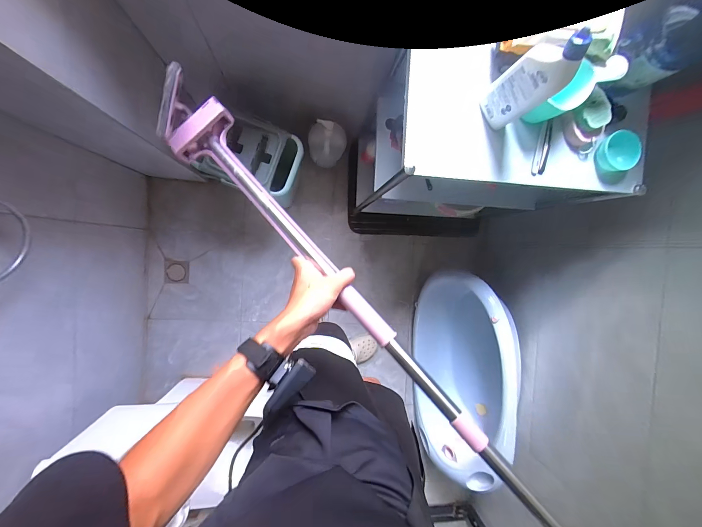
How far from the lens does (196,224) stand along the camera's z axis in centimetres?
134.7

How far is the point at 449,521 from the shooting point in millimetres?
1527

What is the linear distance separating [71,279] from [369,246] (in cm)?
108.6

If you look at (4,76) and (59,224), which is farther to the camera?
(59,224)

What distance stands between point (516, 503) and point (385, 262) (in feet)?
3.727

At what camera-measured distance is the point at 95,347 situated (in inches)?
40.20

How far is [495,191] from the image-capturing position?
113.0 cm

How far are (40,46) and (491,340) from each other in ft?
5.010

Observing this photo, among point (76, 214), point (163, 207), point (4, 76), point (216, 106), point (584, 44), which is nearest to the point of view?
point (584, 44)

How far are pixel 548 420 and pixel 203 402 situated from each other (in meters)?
1.290

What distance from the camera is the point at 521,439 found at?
1244 millimetres

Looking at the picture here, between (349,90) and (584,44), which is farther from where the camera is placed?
(349,90)

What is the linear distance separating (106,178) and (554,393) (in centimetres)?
175.8

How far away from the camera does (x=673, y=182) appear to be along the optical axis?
3.223ft

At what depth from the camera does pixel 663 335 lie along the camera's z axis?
770 millimetres

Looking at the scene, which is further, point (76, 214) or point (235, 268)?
point (235, 268)

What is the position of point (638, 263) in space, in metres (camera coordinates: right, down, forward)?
(0.792, 0.001, 0.840)

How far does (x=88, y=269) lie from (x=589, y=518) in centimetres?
180.0

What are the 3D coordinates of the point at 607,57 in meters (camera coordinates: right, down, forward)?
(0.477, -0.383, 0.569)

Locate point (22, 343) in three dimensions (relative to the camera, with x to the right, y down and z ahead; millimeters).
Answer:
(-809, 196, 753)

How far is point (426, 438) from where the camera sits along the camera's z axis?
1387mm

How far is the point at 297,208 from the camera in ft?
4.572

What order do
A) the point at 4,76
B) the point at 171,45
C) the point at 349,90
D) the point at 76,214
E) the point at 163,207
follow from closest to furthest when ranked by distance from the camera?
the point at 4,76 → the point at 171,45 → the point at 76,214 → the point at 349,90 → the point at 163,207
